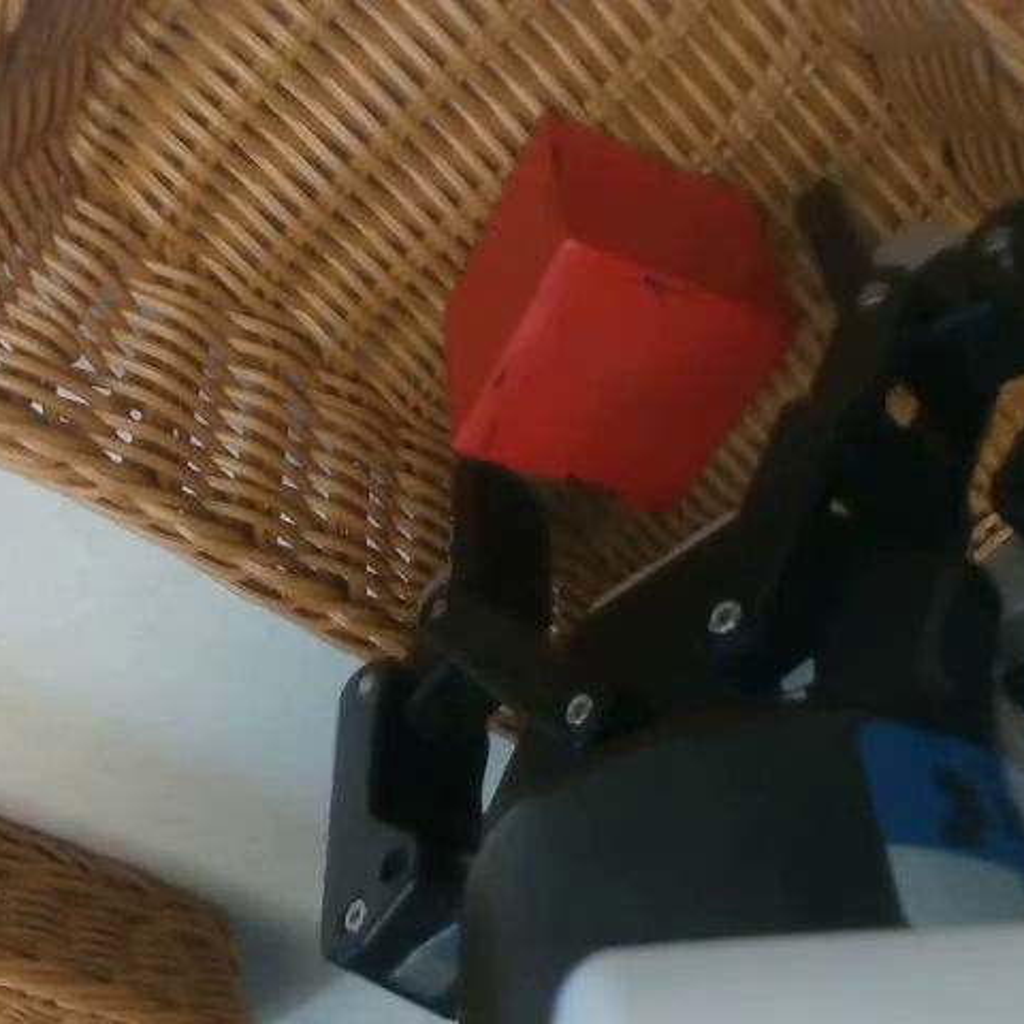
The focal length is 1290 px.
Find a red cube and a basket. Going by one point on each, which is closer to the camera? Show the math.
Red cube: at (617, 314), depth ≈ 23.3 cm
Basket: at (144, 244), depth ≈ 27.5 cm
Compare the depths: 23.3 < 27.5
Closer to the camera: red cube
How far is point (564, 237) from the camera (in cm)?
22.5
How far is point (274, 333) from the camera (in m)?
0.29
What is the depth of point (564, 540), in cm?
32.6
